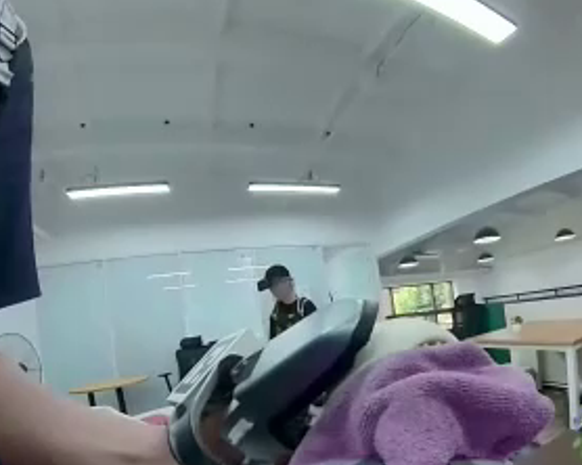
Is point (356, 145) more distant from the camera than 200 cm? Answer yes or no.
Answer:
Yes
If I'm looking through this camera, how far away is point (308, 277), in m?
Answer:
Along the camera's viewing axis, point (308, 277) is 5.588 m out.
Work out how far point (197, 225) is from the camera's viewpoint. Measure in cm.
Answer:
Point (197, 225) is at a depth of 543.2 cm.
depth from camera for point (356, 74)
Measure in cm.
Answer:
The distance from the camera to point (356, 74) is 362.3 cm.
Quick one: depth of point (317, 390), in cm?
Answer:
The camera is separated from point (317, 390) by 12.2 cm.
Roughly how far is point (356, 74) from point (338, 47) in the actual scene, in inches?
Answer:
The estimated distance from point (338, 47) to point (356, 74) is 17.9 in.
